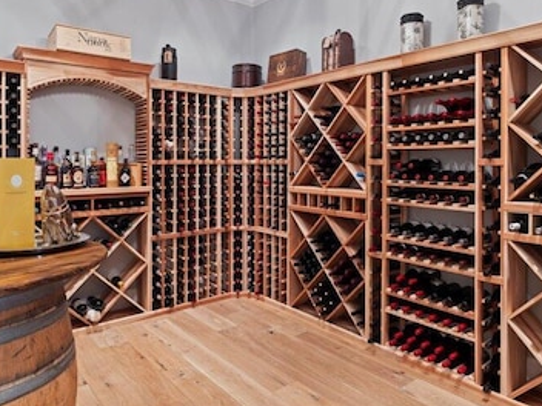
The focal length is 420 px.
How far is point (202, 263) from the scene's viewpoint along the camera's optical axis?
13.5 ft

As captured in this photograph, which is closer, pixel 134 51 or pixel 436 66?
pixel 436 66

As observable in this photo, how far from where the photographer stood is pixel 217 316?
3.72 metres

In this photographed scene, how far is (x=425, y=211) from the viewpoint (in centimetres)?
291

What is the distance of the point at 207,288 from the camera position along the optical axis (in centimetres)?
412

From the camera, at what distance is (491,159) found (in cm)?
226

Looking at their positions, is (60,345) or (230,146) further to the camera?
(230,146)

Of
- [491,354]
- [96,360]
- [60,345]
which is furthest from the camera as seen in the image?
[96,360]

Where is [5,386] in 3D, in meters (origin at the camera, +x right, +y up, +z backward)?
(-0.63, -0.44, -1.13)

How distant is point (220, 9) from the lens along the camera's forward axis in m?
4.25

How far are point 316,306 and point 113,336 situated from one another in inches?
61.1

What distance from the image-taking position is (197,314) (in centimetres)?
378

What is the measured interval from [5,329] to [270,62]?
3.39 metres

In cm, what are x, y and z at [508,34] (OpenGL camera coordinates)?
(129, 91, -209)

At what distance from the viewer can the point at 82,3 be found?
3504 mm

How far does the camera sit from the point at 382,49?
10.2 feet

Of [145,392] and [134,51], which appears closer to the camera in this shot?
[145,392]

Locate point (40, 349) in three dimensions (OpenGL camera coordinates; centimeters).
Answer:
(-59, -37, -121)

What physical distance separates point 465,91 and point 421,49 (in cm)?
40

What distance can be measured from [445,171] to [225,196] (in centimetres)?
224

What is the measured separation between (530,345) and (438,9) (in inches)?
84.4

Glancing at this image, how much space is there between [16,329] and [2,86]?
248 cm

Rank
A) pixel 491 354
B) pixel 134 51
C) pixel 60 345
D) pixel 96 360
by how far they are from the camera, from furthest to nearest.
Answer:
pixel 134 51 → pixel 96 360 → pixel 491 354 → pixel 60 345
